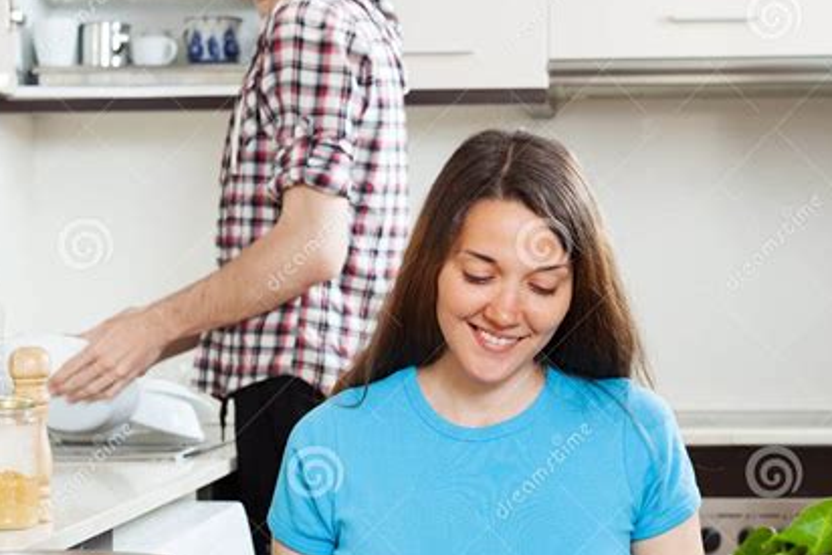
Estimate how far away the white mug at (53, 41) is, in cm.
347.1
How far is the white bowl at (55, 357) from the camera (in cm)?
281.2
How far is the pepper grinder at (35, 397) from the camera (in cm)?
216.0
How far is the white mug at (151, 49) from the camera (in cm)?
348.0
